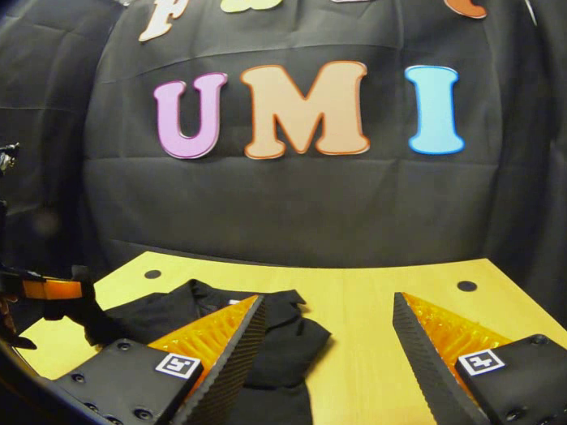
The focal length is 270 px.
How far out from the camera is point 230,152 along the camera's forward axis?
2.556 ft

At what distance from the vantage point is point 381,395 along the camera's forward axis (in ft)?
0.873

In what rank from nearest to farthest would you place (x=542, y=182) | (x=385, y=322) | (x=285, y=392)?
(x=285, y=392) < (x=385, y=322) < (x=542, y=182)

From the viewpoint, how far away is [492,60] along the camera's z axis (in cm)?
48.9

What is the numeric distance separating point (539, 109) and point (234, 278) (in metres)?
1.092

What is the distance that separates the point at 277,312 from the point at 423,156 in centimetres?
58.3

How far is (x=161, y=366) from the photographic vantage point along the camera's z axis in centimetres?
7.0

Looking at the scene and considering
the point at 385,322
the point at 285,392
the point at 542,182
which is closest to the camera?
the point at 285,392

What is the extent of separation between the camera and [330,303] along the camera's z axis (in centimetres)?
53.2

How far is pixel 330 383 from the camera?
30.7cm

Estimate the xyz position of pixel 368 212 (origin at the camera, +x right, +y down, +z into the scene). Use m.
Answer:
(0.239, 0.001, 0.724)

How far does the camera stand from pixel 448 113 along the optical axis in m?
0.595

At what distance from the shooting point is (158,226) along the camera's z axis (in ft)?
2.963

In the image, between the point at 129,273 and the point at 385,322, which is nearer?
the point at 385,322

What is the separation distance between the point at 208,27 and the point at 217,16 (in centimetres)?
6.2

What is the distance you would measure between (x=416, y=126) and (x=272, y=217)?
0.511 metres

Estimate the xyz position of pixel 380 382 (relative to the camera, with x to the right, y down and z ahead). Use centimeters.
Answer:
(12.7, 28.2, 29.2)

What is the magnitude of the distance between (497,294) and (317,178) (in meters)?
0.590

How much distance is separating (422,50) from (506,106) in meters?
0.316

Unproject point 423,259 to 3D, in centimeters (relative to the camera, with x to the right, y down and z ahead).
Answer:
(41.8, 16.6, 71.5)

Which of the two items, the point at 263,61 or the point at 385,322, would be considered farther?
the point at 263,61

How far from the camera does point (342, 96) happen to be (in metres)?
0.668

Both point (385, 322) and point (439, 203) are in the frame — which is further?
point (439, 203)
